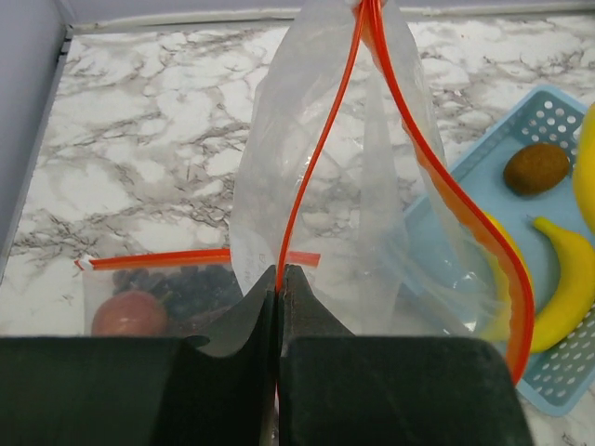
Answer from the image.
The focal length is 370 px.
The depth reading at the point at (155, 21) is 587 millimetres.
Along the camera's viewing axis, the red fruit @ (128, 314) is 323 millimetres out.
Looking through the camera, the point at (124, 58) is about 558 millimetres away.
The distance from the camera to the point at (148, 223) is 452 millimetres.
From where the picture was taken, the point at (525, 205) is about 444 millimetres away.
